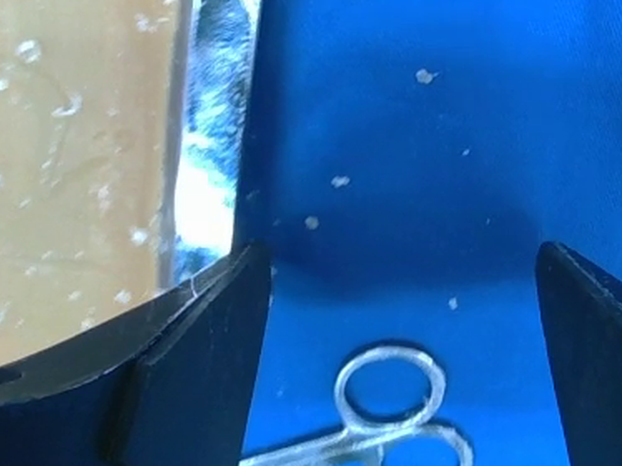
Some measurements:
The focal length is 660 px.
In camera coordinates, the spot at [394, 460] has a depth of 185 mm.
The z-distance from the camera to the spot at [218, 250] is 156 mm.
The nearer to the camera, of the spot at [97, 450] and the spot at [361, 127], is the spot at [97, 450].
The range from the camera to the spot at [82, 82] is 143 mm.
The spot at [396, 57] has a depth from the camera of 136 mm.
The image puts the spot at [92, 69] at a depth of 141 mm.
